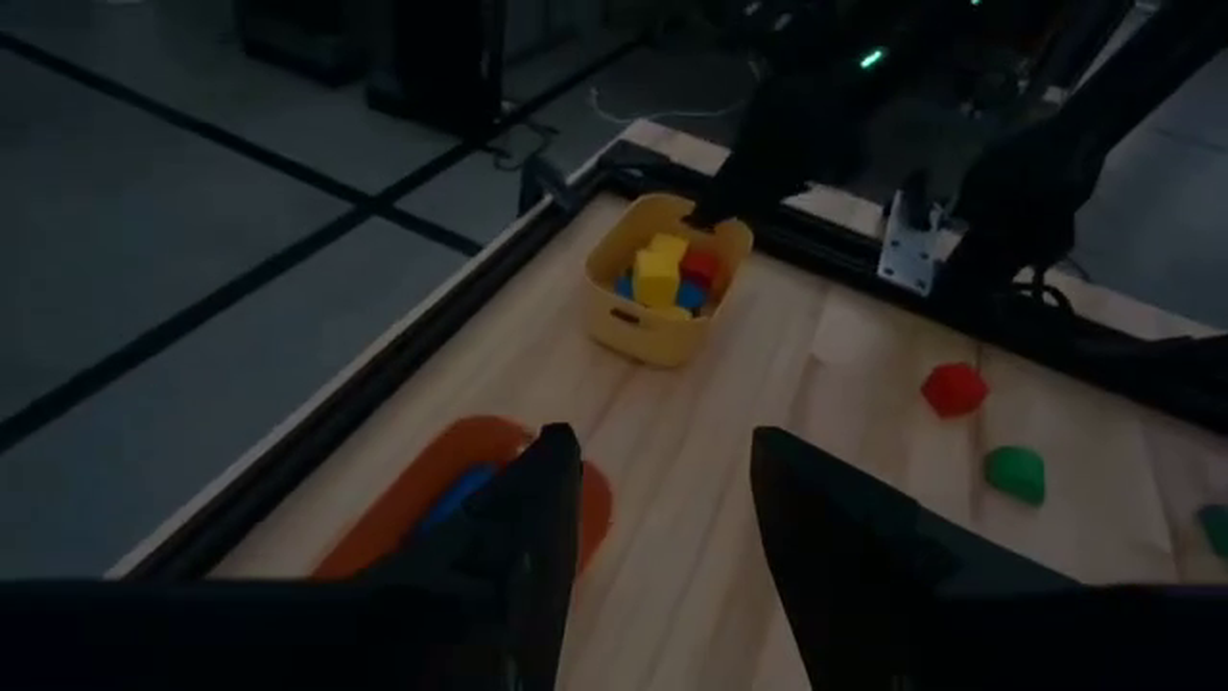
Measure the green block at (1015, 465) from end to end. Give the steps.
True span ≈ 3.4 cm
Endpoints: (1015, 448), (1015, 496)
Span in pixels = 496 - 448 = 48 px
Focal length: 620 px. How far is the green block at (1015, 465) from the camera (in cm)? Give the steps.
Distance = focal length * true span / span in pixels = 620 * 3.4 / 48 = 43.9 cm
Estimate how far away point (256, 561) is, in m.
0.324
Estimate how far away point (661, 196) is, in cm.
53.8
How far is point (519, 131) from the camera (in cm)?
247.9
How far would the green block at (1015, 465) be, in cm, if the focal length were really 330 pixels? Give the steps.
Distance = focal length * true span / span in pixels = 330 * 3.4 / 48 = 23.4 cm
